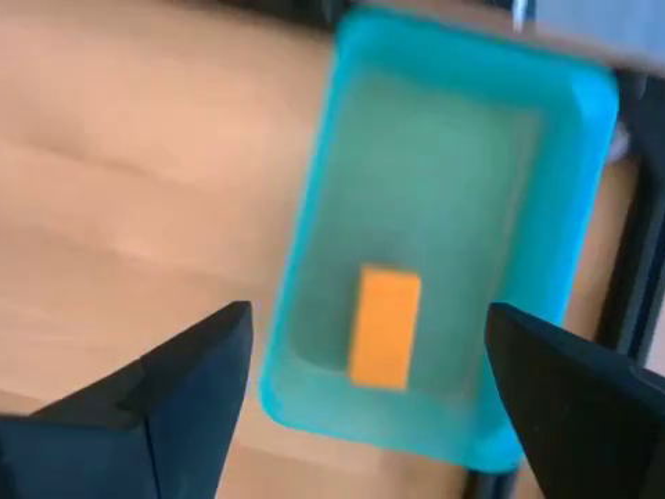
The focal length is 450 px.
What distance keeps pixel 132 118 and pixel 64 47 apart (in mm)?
54

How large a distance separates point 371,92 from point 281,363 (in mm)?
166

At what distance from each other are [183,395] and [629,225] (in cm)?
27.3

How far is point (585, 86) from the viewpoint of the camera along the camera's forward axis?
215 mm

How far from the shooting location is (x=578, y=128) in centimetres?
22.2

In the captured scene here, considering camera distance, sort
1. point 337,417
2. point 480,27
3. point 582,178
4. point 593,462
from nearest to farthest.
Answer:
point 593,462
point 582,178
point 480,27
point 337,417

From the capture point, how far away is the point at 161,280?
25.9 centimetres

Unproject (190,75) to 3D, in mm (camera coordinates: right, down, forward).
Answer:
(-80, -98, 252)

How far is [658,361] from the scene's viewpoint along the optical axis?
0.255 metres

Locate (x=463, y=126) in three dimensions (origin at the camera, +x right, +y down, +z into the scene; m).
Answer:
(0.076, -0.072, 0.263)

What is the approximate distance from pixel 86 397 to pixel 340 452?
237 mm

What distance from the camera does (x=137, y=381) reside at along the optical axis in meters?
0.065

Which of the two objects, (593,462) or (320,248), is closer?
(593,462)

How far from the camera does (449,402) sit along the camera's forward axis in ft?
0.890

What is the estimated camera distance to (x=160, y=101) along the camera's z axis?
252 mm

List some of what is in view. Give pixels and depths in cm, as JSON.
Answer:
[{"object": "teal tray", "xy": [439, 208], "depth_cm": 26.5}]

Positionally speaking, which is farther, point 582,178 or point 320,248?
point 320,248

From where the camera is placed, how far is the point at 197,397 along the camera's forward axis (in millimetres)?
70
